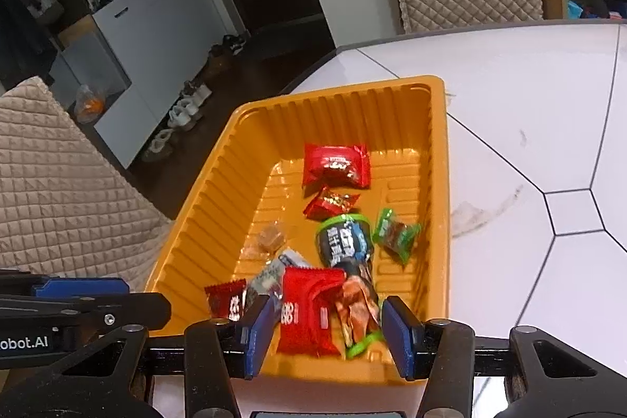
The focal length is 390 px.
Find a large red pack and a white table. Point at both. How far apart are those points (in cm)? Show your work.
Large red pack: pixel (337, 165), depth ≈ 35.6 cm
White table: pixel (565, 100), depth ≈ 36.6 cm
Gap in the image plane ≈ 26.8 cm
Depth gap = 36.6 - 35.6 = 1.0 cm
Distance = sqrt(gap in the image plane^2 + depth gap^2) = sqrt(26.8^2 + 1.0^2) = 26.8 cm
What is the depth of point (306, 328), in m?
0.248
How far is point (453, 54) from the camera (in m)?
0.488
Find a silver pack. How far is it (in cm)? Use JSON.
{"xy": [271, 275], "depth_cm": 29.7}
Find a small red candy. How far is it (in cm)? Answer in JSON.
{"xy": [332, 202], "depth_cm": 33.6}
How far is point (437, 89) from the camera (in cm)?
32.5
